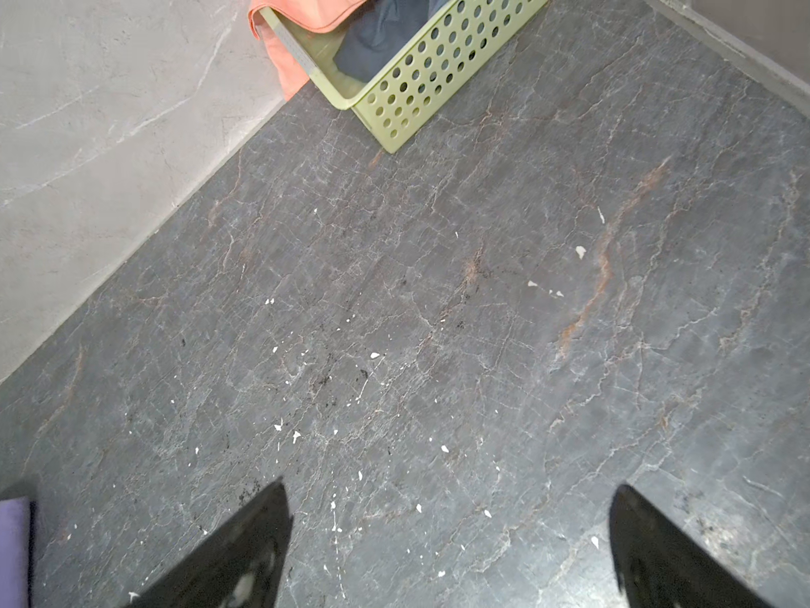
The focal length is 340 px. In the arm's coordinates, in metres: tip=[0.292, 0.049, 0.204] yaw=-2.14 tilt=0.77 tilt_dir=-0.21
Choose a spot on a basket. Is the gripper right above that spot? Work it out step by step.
Basket: pixel (396, 102)
Going straight down, the gripper lands at: (525, 430)
Error right in the image ≈ -0.097 m
Error up in the image ≈ 0.275 m
Image right, in the arm's axes = (cos(yaw), sin(yaw)) = (cos(-2.14), sin(-2.14)) = (-0.539, -0.842)
Image up, in the arm's axes = (-sin(yaw), cos(yaw)) = (0.842, -0.539)
Move = error right * image right + error up * image up = -0.097 * (-0.539, -0.842) + 0.275 * (0.842, -0.539) = (0.284, -0.067) m
Goal = tip + move = (0.292, 0.049) + (0.284, -0.067) = (0.576, -0.018) m
Length of the move = sqrt(0.284^2 + (-0.067)^2) = 0.292 m
Lined up (within 0.02 m)? 0.292 >= 0.02, so no
